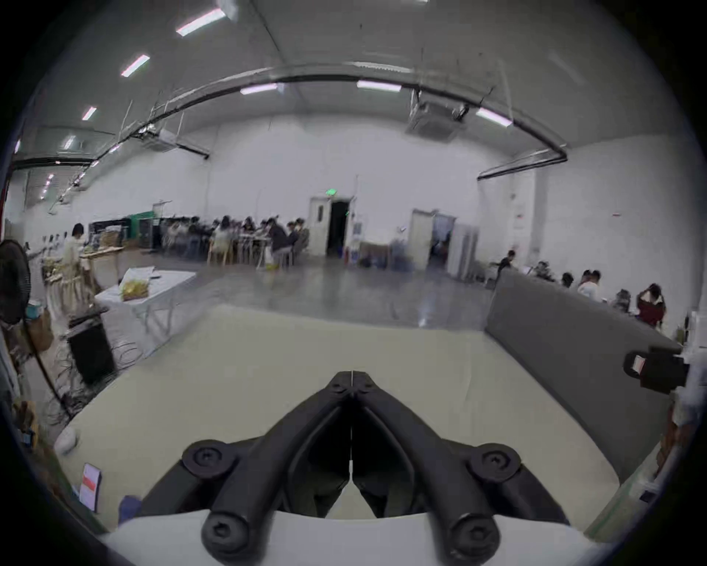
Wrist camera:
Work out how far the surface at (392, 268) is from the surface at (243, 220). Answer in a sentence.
My estimate is 5.64 m.

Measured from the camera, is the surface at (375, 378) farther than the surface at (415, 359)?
no

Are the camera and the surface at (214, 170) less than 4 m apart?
no

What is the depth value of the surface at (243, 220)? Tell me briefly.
6.87 m, roughly.

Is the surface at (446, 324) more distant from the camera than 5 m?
no

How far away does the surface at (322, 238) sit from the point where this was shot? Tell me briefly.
Approximately 7.15 m.

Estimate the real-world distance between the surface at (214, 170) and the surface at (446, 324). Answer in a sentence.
I'd say 9.15 m.

